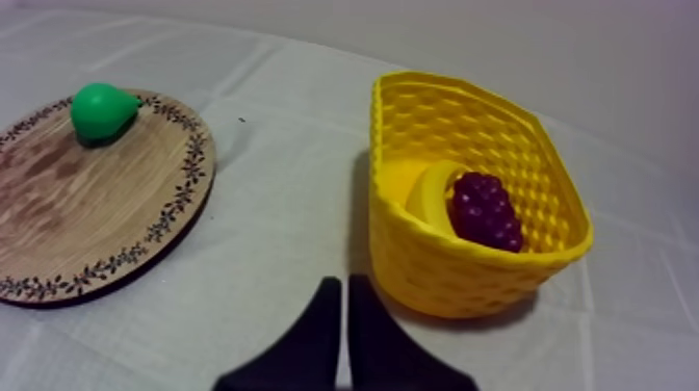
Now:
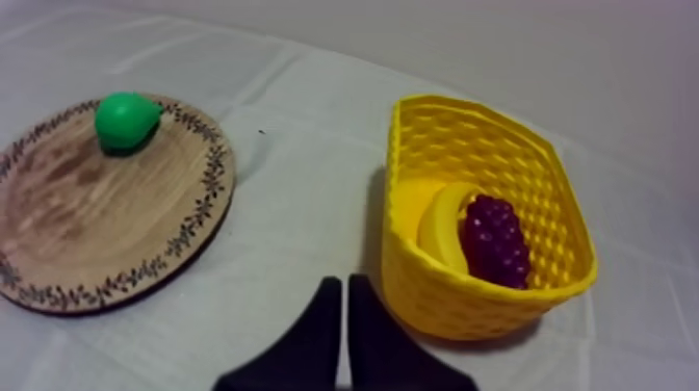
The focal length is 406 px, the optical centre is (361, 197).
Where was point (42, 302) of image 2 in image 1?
[18, 293]
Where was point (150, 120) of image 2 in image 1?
[127, 110]
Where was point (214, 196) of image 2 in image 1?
[195, 181]
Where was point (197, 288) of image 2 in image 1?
[178, 274]
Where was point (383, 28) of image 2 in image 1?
[361, 19]
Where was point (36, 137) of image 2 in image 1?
[15, 135]
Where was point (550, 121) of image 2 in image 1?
[533, 105]
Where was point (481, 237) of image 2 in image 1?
[470, 212]
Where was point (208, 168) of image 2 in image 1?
[188, 156]
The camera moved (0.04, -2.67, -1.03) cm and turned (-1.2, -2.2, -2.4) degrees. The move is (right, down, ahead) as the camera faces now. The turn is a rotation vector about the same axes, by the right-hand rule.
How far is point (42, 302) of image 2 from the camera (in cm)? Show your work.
In image 1: (18, 293)
Lens distortion: too large to triangulate
Depth by eye ~ 25.1 cm
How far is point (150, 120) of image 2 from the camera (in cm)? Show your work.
In image 1: (127, 110)
Lens distortion: too large to triangulate
Depth by eye ~ 40.3 cm
